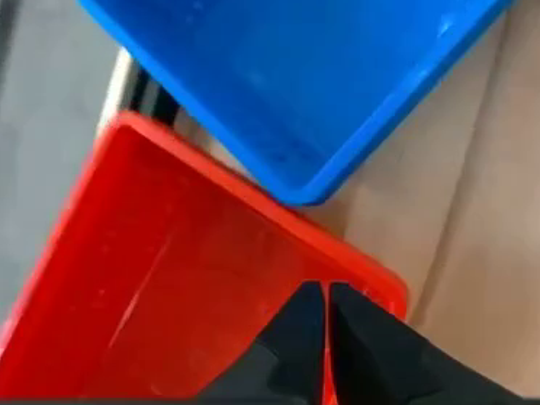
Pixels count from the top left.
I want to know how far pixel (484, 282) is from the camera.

~19 cm

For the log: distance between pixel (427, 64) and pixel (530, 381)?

~13 cm

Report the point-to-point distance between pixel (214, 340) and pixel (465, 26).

~17 cm

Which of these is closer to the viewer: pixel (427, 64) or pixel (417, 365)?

Pixel (417, 365)

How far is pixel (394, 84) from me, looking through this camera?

~20 cm

